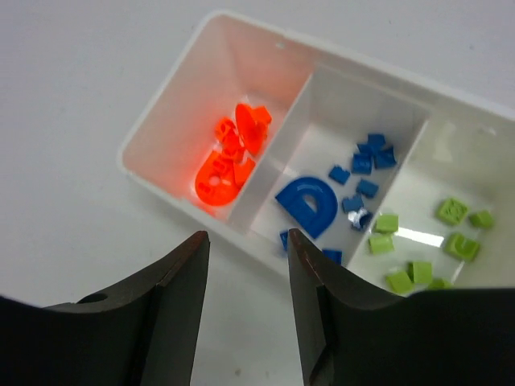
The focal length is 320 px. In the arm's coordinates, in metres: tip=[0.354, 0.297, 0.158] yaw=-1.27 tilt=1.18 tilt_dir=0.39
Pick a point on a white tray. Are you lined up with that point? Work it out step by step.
White tray: at (327, 96)
Where the gripper would land if lowered vertically: (265, 247)
Offset right in the picture ≈ 0.044 m
Offset up in the picture ≈ 0.122 m
Picture right, in the arm's axes = (cos(yaw), sin(yaw)) = (cos(-1.27), sin(-1.27)) = (0.296, -0.955)
Picture up, in the arm's axes = (-sin(yaw), cos(yaw)) = (0.955, 0.296)
Move = offset right * picture right + offset up * picture up = 0.044 * (0.296, -0.955) + 0.122 * (0.955, 0.296) = (0.130, -0.006) m
Target = tip + move = (0.354, 0.297) + (0.130, -0.006) = (0.484, 0.291) m
Length of the move = sqrt(0.130^2 + (-0.006)^2) = 0.130 m
Lined up (within 0.02 m)? 0.130 >= 0.02, so no
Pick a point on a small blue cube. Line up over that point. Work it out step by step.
Small blue cube: at (367, 188)
Where the gripper would land if lowered vertically: (265, 247)
Offset right in the picture ≈ 0.071 m
Offset up in the picture ≈ 0.056 m
Picture right, in the arm's axes = (cos(yaw), sin(yaw)) = (cos(-1.27), sin(-1.27)) = (0.296, -0.955)
Picture up, in the arm's axes = (-sin(yaw), cos(yaw)) = (0.955, 0.296)
Move = offset right * picture right + offset up * picture up = 0.071 * (0.296, -0.955) + 0.056 * (0.955, 0.296) = (0.074, -0.051) m
Target = tip + move = (0.354, 0.297) + (0.074, -0.051) = (0.428, 0.246) m
Length of the move = sqrt(0.074^2 + (-0.051)^2) = 0.090 m
Already lined up (within 0.02 m)? 0.090 >= 0.02, so no
